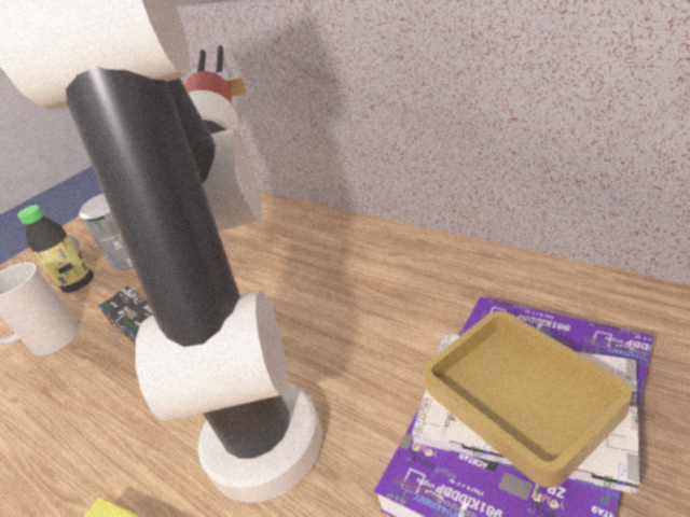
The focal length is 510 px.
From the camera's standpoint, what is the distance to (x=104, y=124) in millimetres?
337

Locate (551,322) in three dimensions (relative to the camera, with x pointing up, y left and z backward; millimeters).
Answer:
(-65, -209, -521)

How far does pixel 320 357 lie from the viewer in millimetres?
597

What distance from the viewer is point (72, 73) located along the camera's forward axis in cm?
32.6

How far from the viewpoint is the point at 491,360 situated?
1.570 ft

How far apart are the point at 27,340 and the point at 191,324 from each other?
443 millimetres

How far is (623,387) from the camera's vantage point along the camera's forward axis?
1.331ft

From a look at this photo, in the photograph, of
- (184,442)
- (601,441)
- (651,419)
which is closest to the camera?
(601,441)

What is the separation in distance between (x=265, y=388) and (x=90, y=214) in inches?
20.47

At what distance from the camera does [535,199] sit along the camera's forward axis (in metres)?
0.615

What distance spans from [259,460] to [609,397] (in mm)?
307

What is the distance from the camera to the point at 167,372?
39.2cm

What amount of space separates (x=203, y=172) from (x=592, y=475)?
39.0cm

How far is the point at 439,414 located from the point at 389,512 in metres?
0.092

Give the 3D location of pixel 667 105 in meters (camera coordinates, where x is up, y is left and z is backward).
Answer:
(0.141, -0.296, -0.471)

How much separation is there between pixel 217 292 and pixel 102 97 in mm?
155

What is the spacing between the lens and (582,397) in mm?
429

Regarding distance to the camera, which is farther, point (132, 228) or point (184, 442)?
point (184, 442)

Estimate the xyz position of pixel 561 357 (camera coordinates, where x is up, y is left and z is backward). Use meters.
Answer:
(-0.086, -0.189, -0.449)

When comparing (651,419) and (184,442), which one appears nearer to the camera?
(651,419)

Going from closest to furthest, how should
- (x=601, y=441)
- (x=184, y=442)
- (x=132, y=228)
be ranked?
1. (x=132, y=228)
2. (x=601, y=441)
3. (x=184, y=442)

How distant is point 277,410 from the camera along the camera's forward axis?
0.467m

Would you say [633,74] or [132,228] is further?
[633,74]
